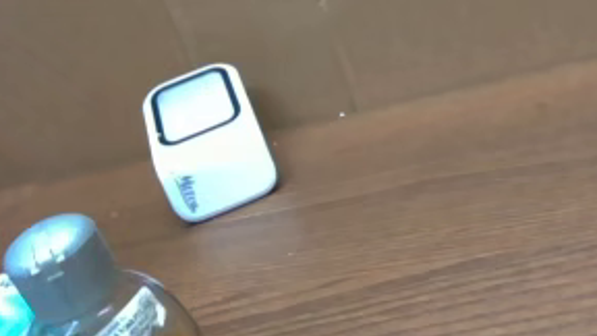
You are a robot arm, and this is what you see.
Comparing the point at (34, 160) and the point at (394, 324), the smaller distance from the camera belongs to the point at (394, 324).
The photo places the point at (106, 254) at a depth of 238 mm.
In this image, the depth of the point at (123, 125) is roughly 738 mm.
In terms of distance to the camera, between the point at (314, 94) and the point at (419, 133) the larger belongs to the point at (314, 94).
A string stretched from the point at (419, 133) to the point at (34, 160) would measure 465 mm.
